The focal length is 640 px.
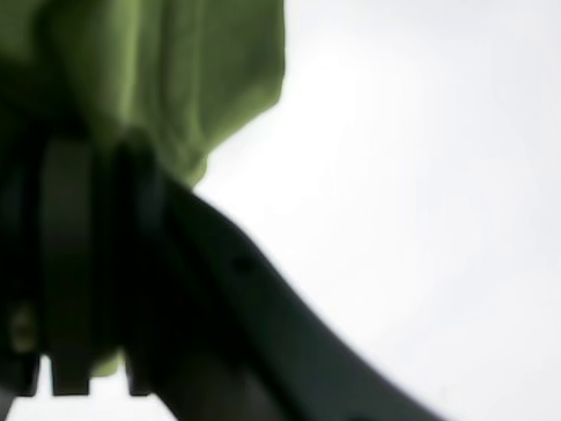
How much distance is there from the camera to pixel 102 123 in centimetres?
10.5

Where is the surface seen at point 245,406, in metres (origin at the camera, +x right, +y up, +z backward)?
(-0.004, -0.022, -0.072)

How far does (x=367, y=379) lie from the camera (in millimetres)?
70

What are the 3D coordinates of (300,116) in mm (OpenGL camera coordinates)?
(4, 25, -179)

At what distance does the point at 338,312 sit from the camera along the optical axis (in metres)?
0.227

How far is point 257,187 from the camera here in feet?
0.604

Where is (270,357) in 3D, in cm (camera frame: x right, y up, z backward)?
(-0.1, -1.6, -6.9)

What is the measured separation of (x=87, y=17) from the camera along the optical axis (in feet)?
0.340

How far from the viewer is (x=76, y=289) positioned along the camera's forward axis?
9.2 cm

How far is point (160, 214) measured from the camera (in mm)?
94

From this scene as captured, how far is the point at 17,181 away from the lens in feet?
0.302

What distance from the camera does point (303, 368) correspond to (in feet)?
0.225
